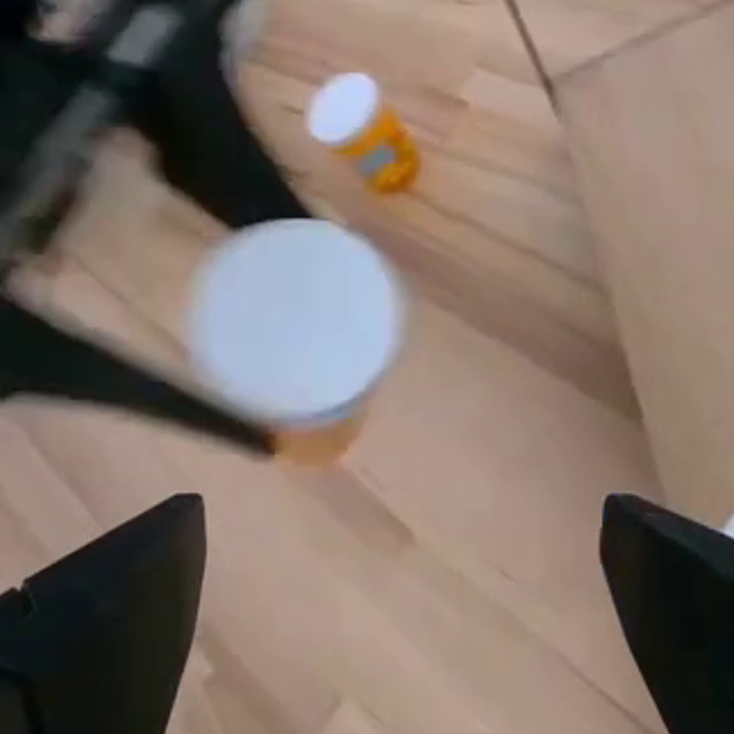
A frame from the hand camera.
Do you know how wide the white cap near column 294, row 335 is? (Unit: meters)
0.049
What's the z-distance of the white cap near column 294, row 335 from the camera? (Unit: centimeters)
16.1
